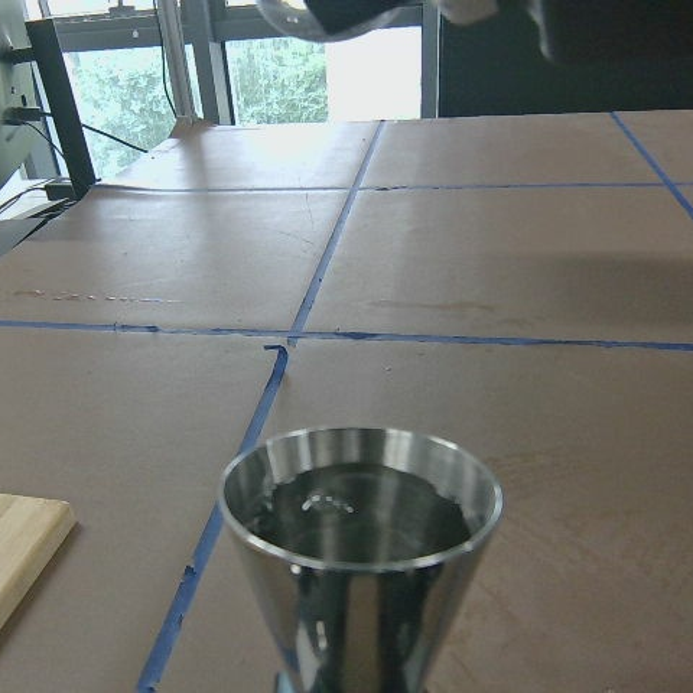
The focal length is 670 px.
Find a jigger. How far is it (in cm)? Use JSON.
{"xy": [360, 526], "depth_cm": 15.7}
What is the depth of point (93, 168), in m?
1.098
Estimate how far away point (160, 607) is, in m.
0.357
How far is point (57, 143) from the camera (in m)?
1.110
